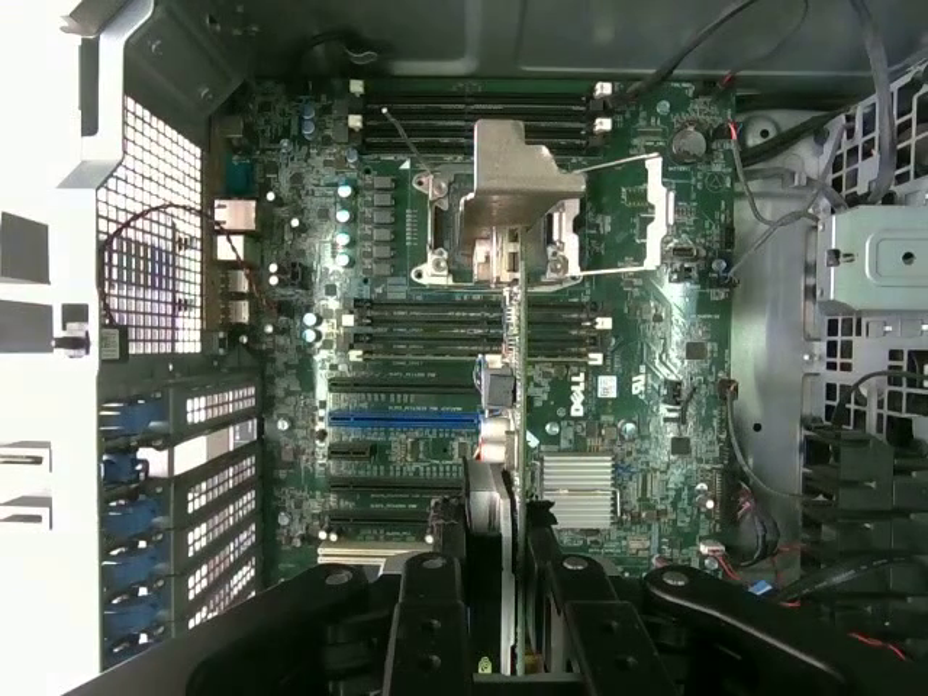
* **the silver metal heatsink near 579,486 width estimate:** 0.042 metres
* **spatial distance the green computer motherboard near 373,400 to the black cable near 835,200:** 0.299 metres
